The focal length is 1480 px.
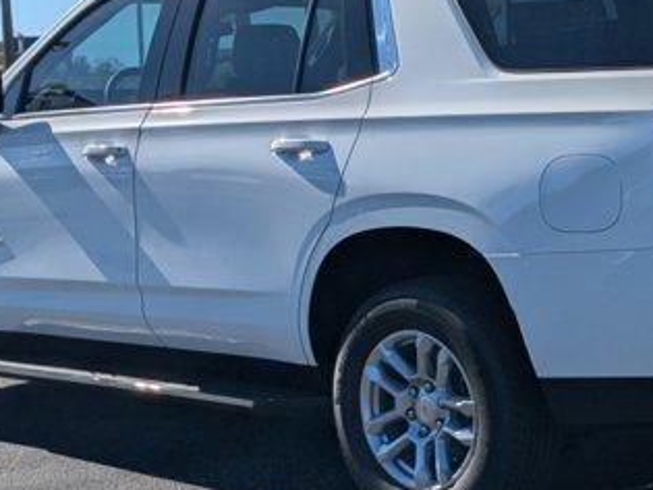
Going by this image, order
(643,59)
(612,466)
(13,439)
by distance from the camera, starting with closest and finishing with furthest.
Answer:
(643,59) → (612,466) → (13,439)

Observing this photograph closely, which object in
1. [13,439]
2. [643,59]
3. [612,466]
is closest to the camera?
[643,59]

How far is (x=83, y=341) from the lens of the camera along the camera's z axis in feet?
20.3

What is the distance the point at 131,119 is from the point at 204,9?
0.51m

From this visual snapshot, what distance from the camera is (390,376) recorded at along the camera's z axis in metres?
5.04

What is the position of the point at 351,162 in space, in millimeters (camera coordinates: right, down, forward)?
(84, -275, 4974)

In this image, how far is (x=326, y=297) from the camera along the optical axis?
5240 mm

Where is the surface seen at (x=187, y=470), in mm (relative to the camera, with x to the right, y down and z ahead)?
(-552, 900, 6022)

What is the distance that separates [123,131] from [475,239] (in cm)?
180

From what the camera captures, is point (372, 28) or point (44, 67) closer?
point (372, 28)

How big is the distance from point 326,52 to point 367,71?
25 cm

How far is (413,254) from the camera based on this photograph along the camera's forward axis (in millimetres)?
4999

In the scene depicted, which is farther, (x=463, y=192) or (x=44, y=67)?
(x=44, y=67)

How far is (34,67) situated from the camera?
652 cm

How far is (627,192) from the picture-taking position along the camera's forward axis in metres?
4.24

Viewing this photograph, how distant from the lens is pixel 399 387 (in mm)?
5011

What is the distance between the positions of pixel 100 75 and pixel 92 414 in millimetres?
1814

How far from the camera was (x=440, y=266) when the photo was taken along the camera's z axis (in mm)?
4926

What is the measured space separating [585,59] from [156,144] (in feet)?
6.12

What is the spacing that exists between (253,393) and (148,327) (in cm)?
61

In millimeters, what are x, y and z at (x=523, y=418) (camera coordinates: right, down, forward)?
(621, 546, 4651)

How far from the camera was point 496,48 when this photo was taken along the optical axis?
15.5 feet

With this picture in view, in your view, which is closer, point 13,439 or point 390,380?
point 390,380
